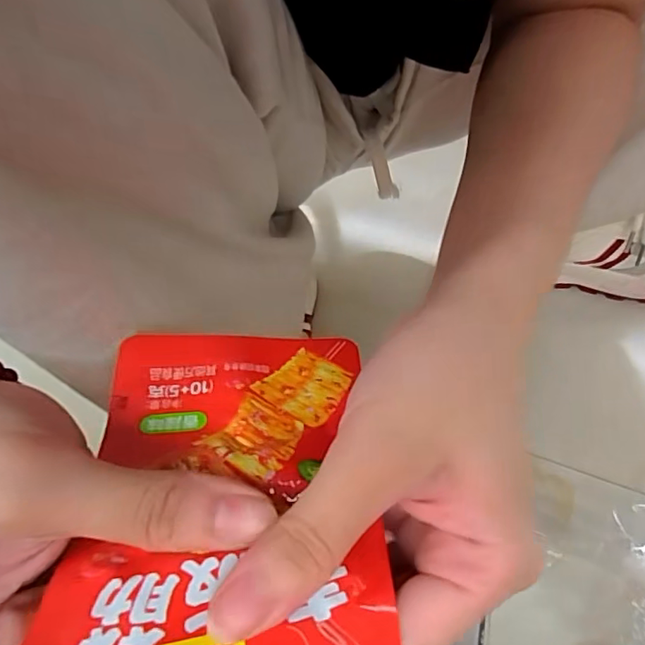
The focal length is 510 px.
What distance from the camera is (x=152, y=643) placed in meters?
0.118

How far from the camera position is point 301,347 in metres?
0.203

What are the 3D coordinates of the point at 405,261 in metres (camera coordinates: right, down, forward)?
(0.097, -0.062, 0.564)

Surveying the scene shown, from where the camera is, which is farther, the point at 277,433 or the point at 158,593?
the point at 277,433

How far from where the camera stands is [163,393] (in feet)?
0.614

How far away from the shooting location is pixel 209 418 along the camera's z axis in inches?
7.05

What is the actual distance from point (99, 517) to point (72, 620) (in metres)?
0.024

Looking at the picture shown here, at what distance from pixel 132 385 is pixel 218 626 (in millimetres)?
96

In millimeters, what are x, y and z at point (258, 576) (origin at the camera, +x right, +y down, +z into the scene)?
(-14, 61, 120)

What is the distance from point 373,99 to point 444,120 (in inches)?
2.90

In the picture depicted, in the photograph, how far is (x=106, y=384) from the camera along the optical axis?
8.02 inches

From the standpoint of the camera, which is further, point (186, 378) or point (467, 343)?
point (186, 378)

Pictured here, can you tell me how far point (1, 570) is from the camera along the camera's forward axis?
13.4 cm

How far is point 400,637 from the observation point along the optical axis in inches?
4.66

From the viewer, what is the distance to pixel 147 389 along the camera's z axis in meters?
0.188

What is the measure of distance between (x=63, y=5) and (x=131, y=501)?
116 millimetres

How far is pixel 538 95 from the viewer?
218mm

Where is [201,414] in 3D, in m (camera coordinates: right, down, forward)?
(-0.038, 0.033, 0.180)

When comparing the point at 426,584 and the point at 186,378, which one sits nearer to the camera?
the point at 426,584

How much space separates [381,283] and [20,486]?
46.5 centimetres
